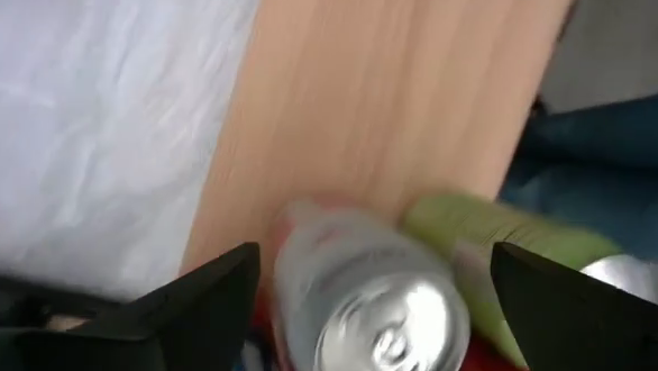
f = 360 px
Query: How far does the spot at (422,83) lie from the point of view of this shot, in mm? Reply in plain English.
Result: Roughly 231 mm from the viewpoint.
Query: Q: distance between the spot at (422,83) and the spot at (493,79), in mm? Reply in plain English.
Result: Approximately 53 mm.
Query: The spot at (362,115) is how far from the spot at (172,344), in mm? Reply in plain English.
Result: That's roughly 183 mm.
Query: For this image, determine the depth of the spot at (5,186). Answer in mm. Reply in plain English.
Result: Somewhere near 306 mm.
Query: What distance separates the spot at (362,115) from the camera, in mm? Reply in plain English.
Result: Looks like 225 mm.
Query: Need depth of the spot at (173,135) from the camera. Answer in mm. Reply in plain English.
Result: Close to 332 mm.
